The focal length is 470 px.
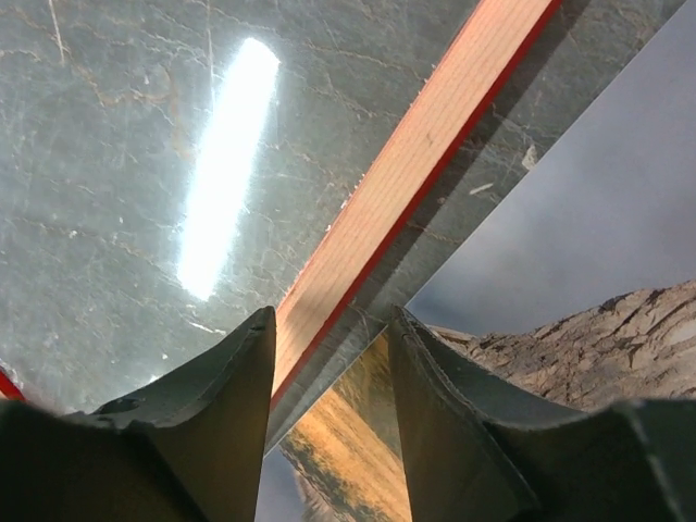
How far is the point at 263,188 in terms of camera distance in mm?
181

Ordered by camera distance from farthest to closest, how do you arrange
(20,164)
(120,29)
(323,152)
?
(20,164) > (120,29) > (323,152)

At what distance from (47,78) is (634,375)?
261 millimetres

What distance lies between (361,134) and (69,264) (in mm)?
151

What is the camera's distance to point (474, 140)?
156 millimetres

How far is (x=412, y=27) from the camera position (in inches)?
6.24

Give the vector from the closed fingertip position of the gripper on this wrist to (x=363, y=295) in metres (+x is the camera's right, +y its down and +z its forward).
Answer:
(0.011, -0.005, 0.023)

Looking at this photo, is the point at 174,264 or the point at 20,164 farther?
the point at 20,164

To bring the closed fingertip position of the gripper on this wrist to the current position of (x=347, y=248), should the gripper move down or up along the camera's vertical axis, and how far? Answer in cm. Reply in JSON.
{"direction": "up", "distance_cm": 2.2}

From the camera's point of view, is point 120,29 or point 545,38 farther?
point 120,29

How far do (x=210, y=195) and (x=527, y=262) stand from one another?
0.122m

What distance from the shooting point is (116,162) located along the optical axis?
0.201m

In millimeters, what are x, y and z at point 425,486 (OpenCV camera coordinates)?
(14, 42, 88)

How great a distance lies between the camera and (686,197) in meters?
0.138

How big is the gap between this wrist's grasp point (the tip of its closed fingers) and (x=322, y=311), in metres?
0.019

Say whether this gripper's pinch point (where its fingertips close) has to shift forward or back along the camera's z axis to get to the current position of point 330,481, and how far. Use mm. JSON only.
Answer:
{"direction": "forward", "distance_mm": 27}

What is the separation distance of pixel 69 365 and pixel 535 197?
0.218 metres

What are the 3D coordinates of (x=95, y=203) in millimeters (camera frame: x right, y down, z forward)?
(-114, -26, 207)

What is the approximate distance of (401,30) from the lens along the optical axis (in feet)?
0.524

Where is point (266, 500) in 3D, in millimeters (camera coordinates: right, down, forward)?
(-33, 96, 187)

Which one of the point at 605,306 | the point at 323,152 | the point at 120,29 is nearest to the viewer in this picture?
the point at 605,306

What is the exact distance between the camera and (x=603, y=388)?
14.2 cm

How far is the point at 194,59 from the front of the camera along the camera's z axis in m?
0.185

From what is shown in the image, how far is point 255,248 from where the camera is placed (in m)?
0.184

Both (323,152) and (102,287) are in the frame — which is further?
(102,287)

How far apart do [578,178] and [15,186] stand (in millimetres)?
244

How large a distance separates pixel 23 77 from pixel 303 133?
0.480ft
